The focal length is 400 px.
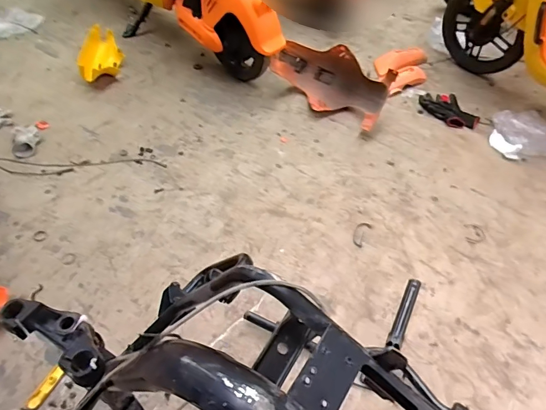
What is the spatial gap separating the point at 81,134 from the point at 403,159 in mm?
1066

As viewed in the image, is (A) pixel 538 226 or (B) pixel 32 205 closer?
(B) pixel 32 205

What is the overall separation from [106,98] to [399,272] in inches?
43.90

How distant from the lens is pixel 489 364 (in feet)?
2.996

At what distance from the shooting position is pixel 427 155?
140.4 cm

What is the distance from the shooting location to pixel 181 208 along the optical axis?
1.114 m

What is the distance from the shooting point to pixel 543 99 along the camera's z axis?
172.5 centimetres

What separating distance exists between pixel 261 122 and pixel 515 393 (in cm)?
103.1

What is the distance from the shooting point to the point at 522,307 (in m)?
1.035

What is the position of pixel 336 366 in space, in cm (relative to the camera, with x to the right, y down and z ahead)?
(5.3, 13.5, 33.7)

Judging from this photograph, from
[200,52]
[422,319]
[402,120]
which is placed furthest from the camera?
[200,52]

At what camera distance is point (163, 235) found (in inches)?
42.01

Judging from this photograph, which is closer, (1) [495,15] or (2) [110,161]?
(2) [110,161]

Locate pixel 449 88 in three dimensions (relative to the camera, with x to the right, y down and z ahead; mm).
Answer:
(752, -499, 1752)

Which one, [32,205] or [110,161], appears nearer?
[32,205]

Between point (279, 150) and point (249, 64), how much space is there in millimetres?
397

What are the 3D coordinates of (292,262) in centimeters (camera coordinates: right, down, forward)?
(5.0, 15.3, 106.8)

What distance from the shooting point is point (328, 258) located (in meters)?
1.071

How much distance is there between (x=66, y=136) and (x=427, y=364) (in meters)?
1.191

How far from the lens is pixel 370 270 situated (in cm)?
105.6

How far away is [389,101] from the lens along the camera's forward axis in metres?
1.594

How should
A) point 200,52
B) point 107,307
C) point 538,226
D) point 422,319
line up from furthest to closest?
point 200,52 > point 538,226 > point 422,319 > point 107,307

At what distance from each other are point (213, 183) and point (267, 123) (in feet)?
1.119
